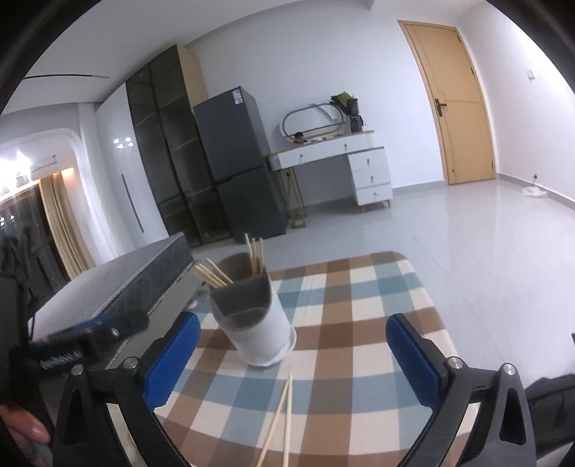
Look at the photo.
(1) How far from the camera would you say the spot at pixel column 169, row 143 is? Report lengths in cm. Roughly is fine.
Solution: around 191 centimetres
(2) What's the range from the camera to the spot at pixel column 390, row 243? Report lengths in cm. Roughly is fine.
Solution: around 133 centimetres
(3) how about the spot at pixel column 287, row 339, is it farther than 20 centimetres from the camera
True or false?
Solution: true
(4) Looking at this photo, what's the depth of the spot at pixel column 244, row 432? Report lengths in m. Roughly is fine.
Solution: around 0.22 metres
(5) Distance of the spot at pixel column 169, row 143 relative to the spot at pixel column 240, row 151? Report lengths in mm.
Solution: around 837 millimetres
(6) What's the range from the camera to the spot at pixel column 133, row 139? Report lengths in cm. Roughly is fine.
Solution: around 192 centimetres
